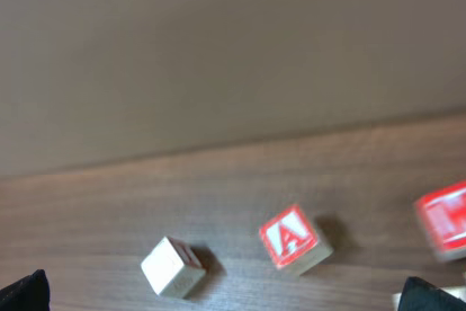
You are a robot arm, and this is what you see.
What's the z-distance of the blurred red cube from the camera? Use millimeters. Number only. Write "N/A" for anything that's not in the picture.
179
At which pixel can you see a pale cube, and how far away, in millimeters? Write "N/A" for anything that's not in the picture.
<172, 265>, 264 mm
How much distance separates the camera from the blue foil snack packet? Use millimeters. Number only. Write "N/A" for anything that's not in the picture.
N/A
